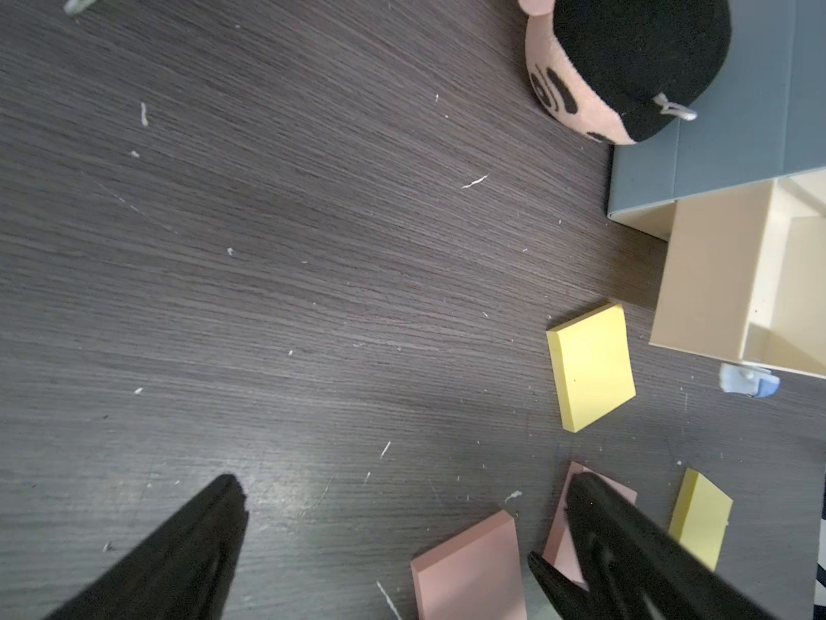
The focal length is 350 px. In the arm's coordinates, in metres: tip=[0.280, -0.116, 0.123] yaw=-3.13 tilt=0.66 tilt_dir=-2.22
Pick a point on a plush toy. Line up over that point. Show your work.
Plush toy: at (623, 61)
Going straight down, the gripper lands at: (314, 403)
Gap right in the image ≈ 0.144 m
Gap up in the image ≈ 0.172 m
Image right, in the arm's axes = (cos(yaw), sin(yaw)) = (cos(-3.13), sin(-3.13)) = (-1.000, -0.012)
Image up, in the arm's axes = (-sin(yaw), cos(yaw)) = (0.012, -1.000)
Move = gap right × image right + gap up × image up = 0.144 × (-1.000, -0.012) + 0.172 × (0.012, -1.000) = (-0.142, -0.174) m
Goal = tip + move = (0.280, -0.116) + (-0.142, -0.174) = (0.138, -0.290) m
Distance to move = √((-0.142)² + (-0.174)²) = 0.225 m
Lined up before moving (within 0.02 m)? 0.225 ≥ 0.02, so no
